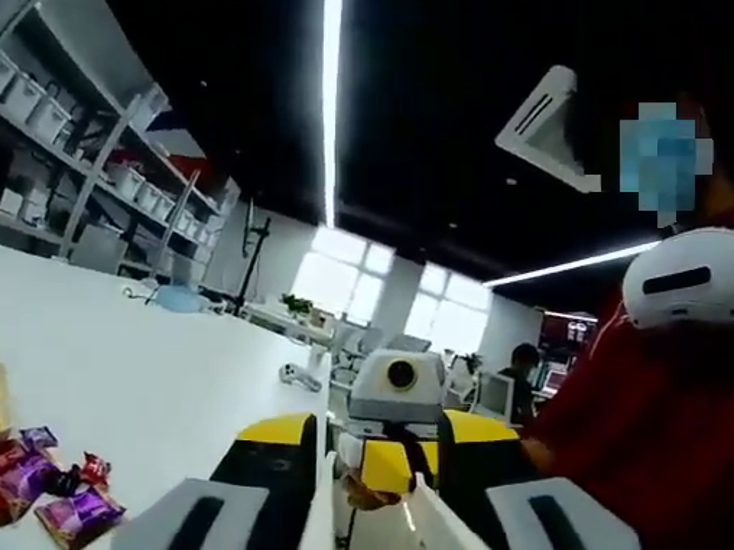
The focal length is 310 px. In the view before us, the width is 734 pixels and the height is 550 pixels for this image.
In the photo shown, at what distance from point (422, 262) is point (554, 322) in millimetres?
3590

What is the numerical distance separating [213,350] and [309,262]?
15.915 feet

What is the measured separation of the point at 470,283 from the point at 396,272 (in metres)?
1.457

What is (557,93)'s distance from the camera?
1306 mm

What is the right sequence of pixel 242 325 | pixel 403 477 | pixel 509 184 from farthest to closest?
pixel 509 184 > pixel 242 325 > pixel 403 477

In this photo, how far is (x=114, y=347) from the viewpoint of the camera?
445mm

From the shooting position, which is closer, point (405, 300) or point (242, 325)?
point (242, 325)

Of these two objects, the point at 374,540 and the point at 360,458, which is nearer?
the point at 360,458

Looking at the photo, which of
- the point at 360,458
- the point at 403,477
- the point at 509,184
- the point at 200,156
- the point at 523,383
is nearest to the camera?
the point at 403,477

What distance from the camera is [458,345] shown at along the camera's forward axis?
538.0 cm

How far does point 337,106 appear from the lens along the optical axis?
233.8 centimetres

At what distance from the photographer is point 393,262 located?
582.4 centimetres

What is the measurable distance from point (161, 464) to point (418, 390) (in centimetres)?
29.0

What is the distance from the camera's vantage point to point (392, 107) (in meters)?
2.331

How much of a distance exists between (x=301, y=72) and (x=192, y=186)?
194.4 cm

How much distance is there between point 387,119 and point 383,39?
2.960 feet

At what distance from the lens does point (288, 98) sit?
2.565 m

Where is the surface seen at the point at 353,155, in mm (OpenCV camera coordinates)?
(-157, -1339, 3228)

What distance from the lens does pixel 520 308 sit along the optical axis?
556.7 cm

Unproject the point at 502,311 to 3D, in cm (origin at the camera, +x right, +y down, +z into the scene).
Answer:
(264.4, 70.2, 554.7)

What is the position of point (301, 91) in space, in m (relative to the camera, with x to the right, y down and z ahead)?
(-0.618, -1.707, 2.429)

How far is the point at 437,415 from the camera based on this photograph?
9.23 inches

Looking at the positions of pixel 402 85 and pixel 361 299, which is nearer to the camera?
pixel 402 85
